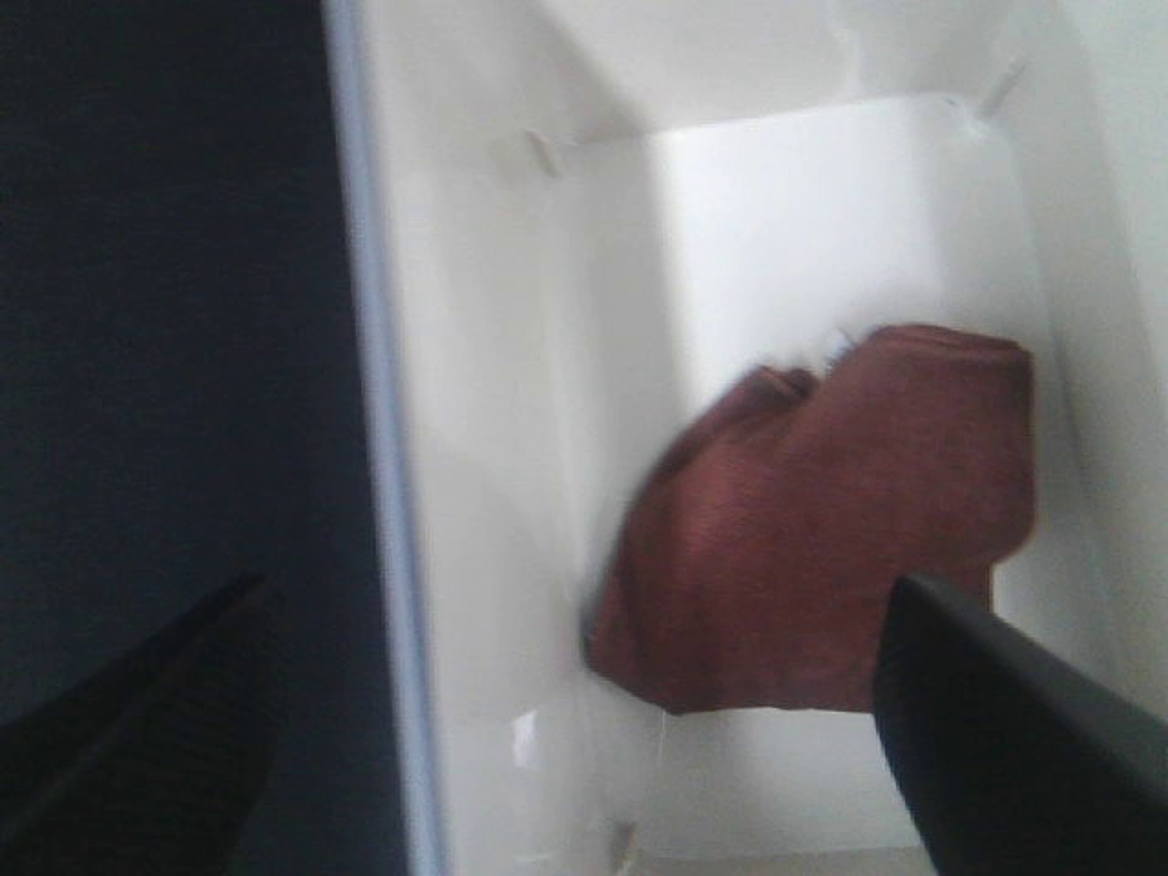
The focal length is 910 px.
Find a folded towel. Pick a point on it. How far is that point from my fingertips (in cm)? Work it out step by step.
Where the fingertips would meet: pixel (585, 643), depth ≈ 12.0 cm
Folded towel: pixel (833, 519), depth ≈ 37.9 cm
Ahead = object depth - fingertip depth = 37.9 - 12.0 = 25.9 cm
Right of the fingertips ≈ 10.3 cm
Down from the fingertips ≈ 1.5 cm
Total distance = √(ahead² + right² + down²) = √(25.9² + 10.3² + 1.5²) = 27.9 cm
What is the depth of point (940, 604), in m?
0.107
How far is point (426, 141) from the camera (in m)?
0.248
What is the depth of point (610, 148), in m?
0.432
